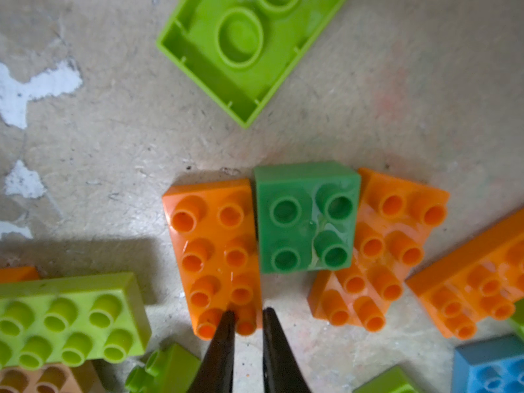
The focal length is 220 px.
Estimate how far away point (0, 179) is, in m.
0.08
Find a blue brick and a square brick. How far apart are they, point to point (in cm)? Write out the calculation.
Blue brick: at (495, 367), depth ≈ 11.2 cm
Square brick: at (306, 217), depth ≈ 7.0 cm
Difference in the image plane ≈ 13.2 cm
Depth difference = 11.2 - 7.0 = 4.2 cm
Straight-line distance = sqrt(difference in the image plane^2 + depth difference^2) = sqrt(13.2^2 + 4.2^2) = 13.9 cm
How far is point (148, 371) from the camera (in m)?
0.10
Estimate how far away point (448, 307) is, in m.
0.10
